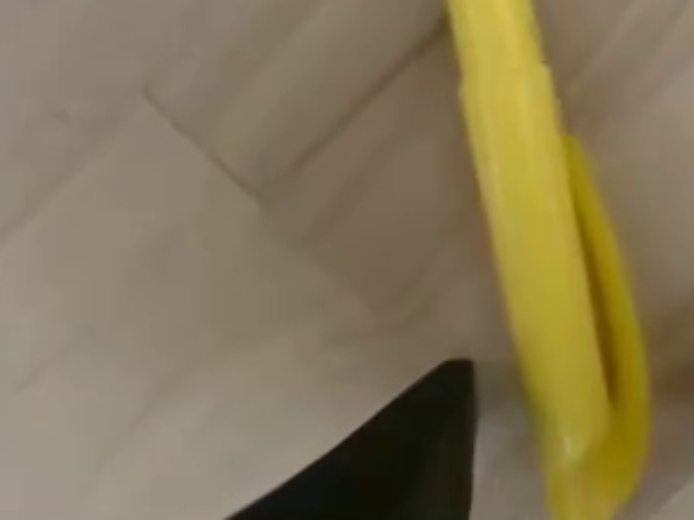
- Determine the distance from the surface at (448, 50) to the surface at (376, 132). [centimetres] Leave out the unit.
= 1.4
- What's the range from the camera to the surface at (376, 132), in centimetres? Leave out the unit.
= 9.7
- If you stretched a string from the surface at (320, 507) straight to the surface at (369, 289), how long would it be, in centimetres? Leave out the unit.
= 4.1
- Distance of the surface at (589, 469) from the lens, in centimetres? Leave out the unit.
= 9.2
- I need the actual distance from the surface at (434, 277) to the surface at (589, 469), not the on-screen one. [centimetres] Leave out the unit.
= 3.2
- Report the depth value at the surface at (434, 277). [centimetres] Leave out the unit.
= 10.0
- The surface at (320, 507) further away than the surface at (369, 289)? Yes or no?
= no
